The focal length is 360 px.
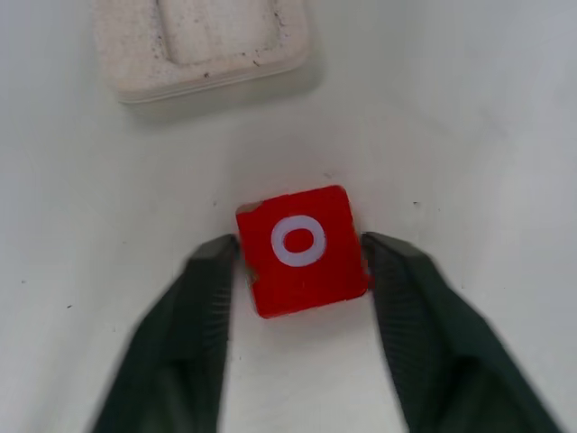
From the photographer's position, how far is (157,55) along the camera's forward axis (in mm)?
104

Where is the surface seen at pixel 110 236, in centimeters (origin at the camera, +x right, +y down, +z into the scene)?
(-5.3, 0.6, 10.8)

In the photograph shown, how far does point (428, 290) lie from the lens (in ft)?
0.228

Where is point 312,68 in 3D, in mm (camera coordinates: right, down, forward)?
(9, -48, 115)

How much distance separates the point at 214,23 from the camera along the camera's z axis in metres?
0.111

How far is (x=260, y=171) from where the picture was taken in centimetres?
10.9

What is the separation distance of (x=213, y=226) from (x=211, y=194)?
1.0cm

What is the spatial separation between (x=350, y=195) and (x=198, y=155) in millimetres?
48

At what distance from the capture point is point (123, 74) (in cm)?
10.3

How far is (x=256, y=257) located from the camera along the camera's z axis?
0.100 meters

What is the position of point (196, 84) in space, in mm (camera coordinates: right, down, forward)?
(-26, -40, 107)

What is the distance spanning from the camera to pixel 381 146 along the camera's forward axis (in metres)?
0.114

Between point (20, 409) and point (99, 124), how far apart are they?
8.8 cm

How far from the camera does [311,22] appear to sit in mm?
114

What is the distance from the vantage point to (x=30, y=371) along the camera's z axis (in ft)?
0.340

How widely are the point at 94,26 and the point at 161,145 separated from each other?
0.128ft

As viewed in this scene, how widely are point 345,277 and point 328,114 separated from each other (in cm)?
5.2

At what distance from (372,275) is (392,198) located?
2.7 centimetres
